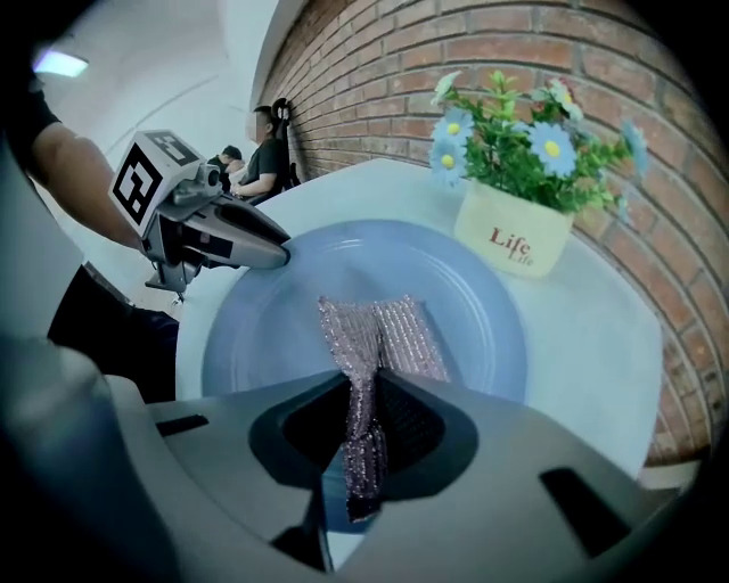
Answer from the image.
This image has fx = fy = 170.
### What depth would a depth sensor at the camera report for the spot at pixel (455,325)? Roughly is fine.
13 centimetres

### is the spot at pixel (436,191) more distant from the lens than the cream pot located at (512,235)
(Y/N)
Y

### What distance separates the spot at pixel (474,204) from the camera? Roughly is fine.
14 centimetres

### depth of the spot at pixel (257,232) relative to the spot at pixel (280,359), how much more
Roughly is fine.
5 centimetres

